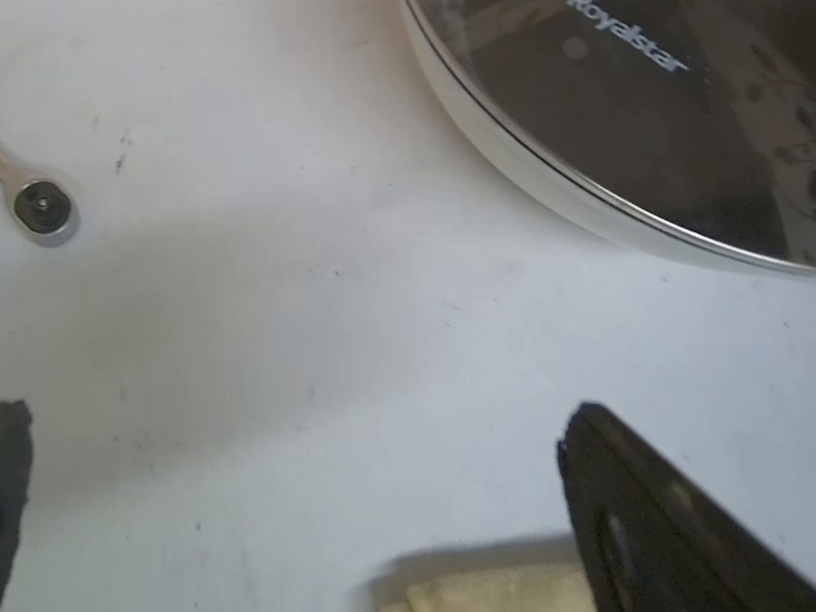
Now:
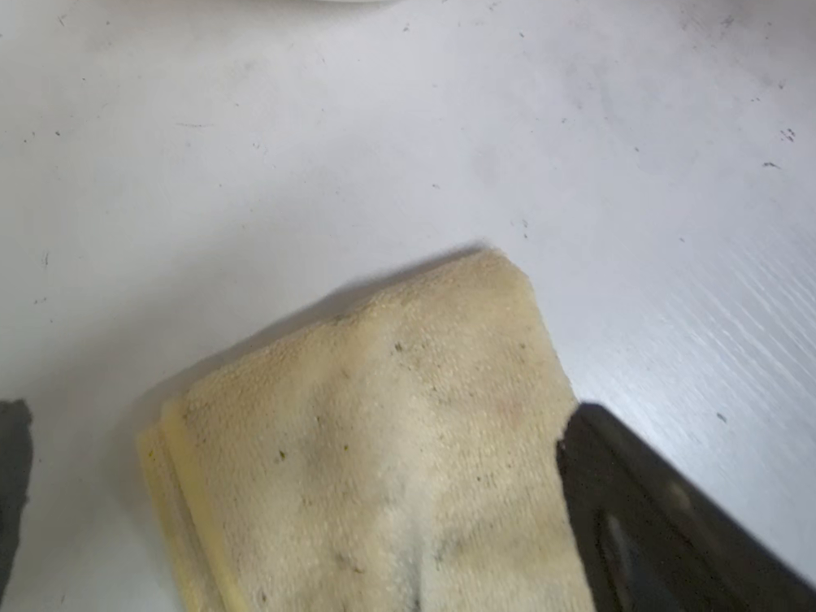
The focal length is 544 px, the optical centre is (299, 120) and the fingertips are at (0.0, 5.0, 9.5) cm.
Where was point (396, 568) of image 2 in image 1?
out of view
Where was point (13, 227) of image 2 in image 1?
[289, 348]
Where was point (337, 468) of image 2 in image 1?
out of view
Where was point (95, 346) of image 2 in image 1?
[343, 494]
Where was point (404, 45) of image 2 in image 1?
[662, 294]
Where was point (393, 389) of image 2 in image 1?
out of view
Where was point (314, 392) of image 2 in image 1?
out of view
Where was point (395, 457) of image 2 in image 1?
out of view
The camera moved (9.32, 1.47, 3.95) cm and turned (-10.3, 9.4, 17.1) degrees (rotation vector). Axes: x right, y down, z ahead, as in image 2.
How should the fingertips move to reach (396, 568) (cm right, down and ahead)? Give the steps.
In image 1: out of view, so can't triangulate
Estimated depth ≈ 16.7 cm
Right of the camera ≈ 3.0 cm
Down from the camera ≈ 12.9 cm
From the fingertips = (right, down, depth) − fingertips = (3.0, 12.9, 16.7) − (0.0, 5.0, 9.5) = (3.0, 7.9, 7.2) cm
Would the fingertips close on that exact spot? no
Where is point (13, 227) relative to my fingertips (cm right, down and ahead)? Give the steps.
In image 1: (289, 348)
Lens distortion: small
With the camera's turn undone = (289, 348) rotated by (10.3, -9.4, -17.1) degrees = (254, 248)
Disparity in x = 254 − 13 = 241 px
Pixels from centre = 254 − 299 = -45 px
Depth = (focal length × move right − pixels from centre × move ahead) ÷ disparity = (544 × 9.32 − (-45) × 3.95) ÷ 241 = (5070.08 − (-177.75)) ÷ 241 = 5247.83 ÷ 241 = 21.8 cm
Right of the camera ≈ -11.5 cm
Down from the camera ≈ 4.0 cm
From the fingertips = (right, down, depth) − fingertips = (-11.5, 4.0, 21.8) − (0.0, 5.0, 9.5) = (-11.5, -1.0, 12.3) cm
Would the fingertips close on that exact spot? no
